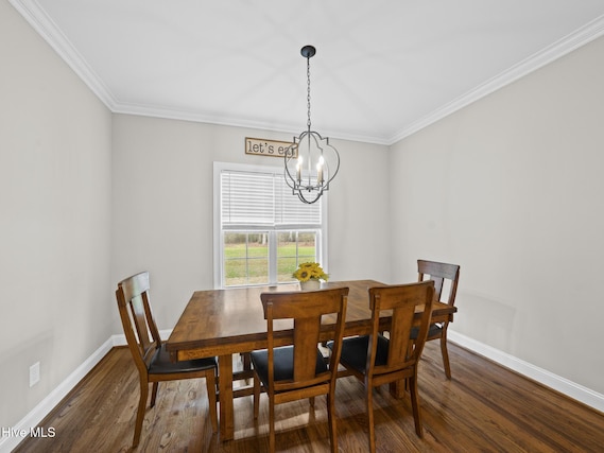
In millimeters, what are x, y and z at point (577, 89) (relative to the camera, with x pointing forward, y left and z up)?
(2247, -2138, 1061)

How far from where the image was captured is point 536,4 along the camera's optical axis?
1.91 metres

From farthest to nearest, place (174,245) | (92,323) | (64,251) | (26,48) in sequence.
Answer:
(174,245) → (92,323) → (64,251) → (26,48)

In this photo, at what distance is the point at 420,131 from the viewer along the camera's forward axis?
385 cm

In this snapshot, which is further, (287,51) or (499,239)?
(499,239)

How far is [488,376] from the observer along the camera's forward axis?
2576mm

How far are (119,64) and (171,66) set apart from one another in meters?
0.45

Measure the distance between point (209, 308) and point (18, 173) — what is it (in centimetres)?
148

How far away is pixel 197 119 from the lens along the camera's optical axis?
11.4 ft

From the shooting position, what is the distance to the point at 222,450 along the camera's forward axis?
1.69 m

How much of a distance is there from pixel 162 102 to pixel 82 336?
2503 mm

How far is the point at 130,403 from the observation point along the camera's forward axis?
2155mm

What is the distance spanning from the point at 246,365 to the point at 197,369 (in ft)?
2.28

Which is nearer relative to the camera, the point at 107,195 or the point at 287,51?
the point at 287,51

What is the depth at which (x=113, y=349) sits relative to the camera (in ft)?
10.2

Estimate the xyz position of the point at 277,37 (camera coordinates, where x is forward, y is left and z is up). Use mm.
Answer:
(2178, 188, 1440)

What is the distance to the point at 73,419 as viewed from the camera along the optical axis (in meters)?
1.97

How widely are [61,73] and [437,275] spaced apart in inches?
142

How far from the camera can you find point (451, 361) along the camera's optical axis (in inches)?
112

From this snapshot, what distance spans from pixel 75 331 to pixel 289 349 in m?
1.87

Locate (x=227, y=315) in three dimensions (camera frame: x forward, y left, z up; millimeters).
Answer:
(1921, 503, -602)

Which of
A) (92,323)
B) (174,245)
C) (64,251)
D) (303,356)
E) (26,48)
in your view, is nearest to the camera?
(303,356)

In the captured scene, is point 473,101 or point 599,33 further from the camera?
point 473,101
